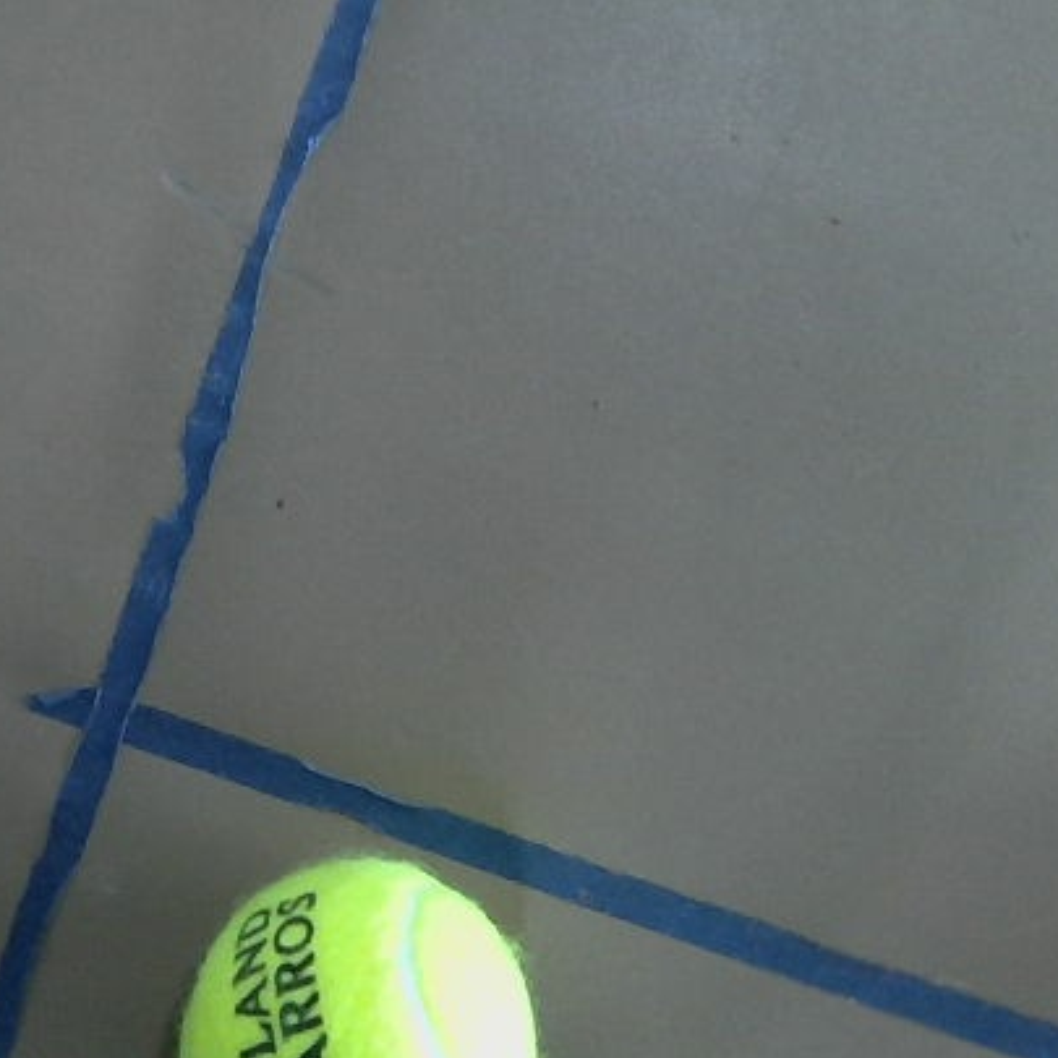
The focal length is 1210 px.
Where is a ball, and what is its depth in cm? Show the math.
Location: (361, 996)
Edges: (192, 991), (526, 991)
Size in the image = 526 - 192 = 334 px
Physical size ≈ 6.3 cm
Depth = focal length * physical size / size in the image = 1210 * 6.3 / 334 = 22.8 cm
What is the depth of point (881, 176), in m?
0.269
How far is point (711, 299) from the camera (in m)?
0.270
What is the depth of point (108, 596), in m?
0.276
